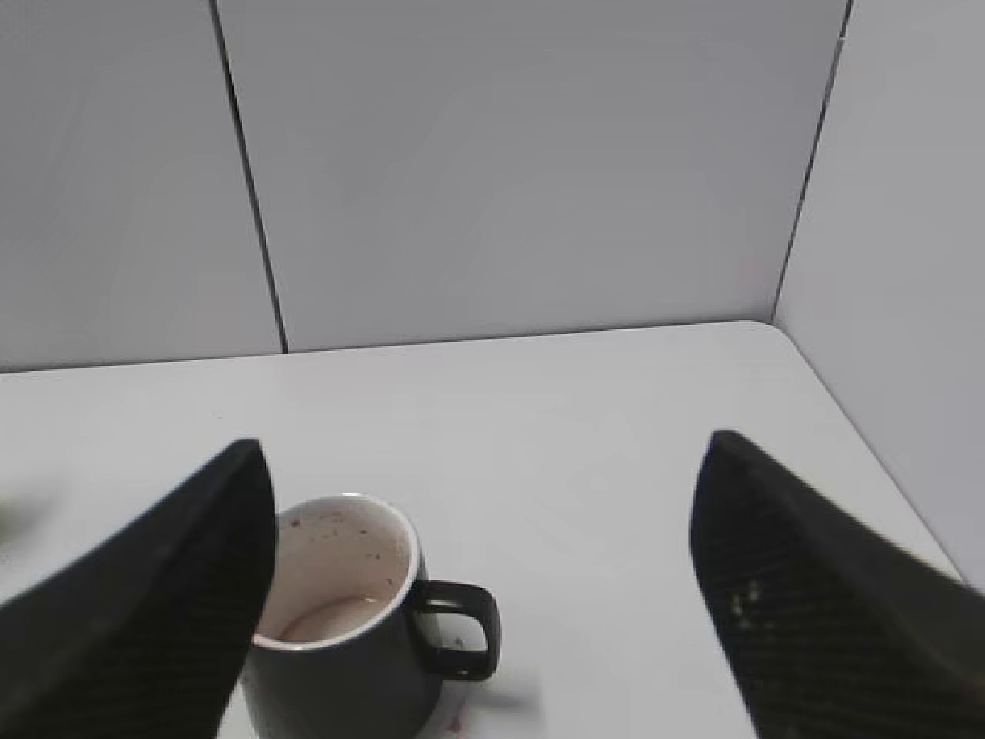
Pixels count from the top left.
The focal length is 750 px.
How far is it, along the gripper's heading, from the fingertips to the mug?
11.1 centimeters along the approach axis.
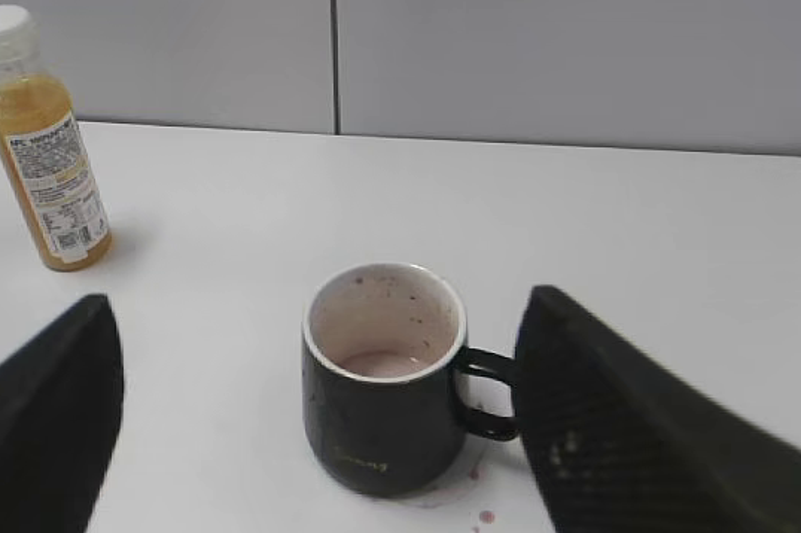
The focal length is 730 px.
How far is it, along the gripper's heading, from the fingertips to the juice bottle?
33.3 centimeters along the approach axis.
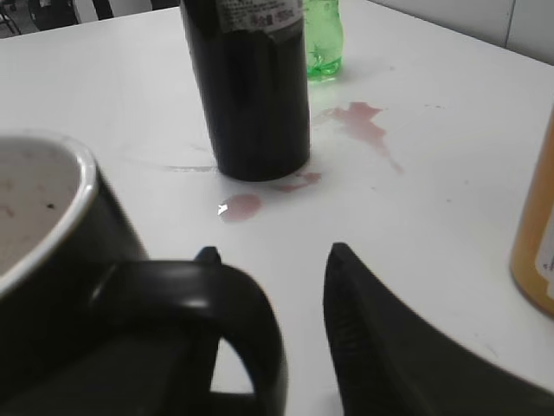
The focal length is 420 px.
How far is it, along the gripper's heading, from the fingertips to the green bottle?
25.1 centimeters along the approach axis.
